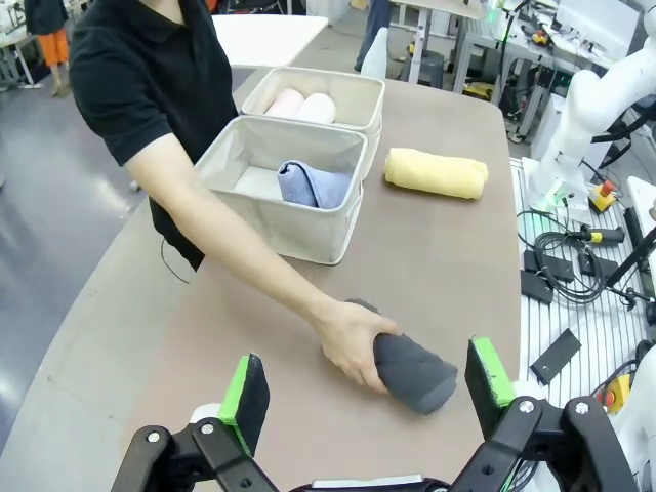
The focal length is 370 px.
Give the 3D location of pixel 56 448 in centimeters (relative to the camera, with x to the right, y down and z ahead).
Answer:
(-116.1, 85.4, 112.6)

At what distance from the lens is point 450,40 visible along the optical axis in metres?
2.896

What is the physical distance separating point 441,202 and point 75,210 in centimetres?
211.6

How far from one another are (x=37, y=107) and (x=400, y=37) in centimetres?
378.6

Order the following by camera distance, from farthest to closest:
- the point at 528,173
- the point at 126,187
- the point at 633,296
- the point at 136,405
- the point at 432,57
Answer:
1. the point at 432,57
2. the point at 126,187
3. the point at 528,173
4. the point at 633,296
5. the point at 136,405

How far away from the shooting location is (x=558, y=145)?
865 millimetres

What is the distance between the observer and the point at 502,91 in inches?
81.92

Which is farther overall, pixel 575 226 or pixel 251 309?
pixel 575 226

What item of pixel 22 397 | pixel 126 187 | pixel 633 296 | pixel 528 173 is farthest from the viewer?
pixel 126 187

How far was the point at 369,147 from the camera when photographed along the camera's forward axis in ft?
2.481

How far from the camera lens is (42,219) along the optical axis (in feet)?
6.117

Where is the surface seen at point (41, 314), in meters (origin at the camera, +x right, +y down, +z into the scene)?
(-1.474, 0.331, 1.501)

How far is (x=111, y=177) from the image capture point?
2070mm

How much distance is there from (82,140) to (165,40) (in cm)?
244.0

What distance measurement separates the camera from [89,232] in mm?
1810

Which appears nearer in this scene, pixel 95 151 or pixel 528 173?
pixel 528 173

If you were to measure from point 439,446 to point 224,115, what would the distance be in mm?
751

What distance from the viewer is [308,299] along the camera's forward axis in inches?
19.53

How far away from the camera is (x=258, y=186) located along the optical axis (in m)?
0.780

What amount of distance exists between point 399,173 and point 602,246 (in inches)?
27.36

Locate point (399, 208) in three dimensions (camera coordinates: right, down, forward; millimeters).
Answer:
(151, -86, 755)

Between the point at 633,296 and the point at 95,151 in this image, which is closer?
the point at 633,296

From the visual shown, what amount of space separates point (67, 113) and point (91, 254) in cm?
183.5
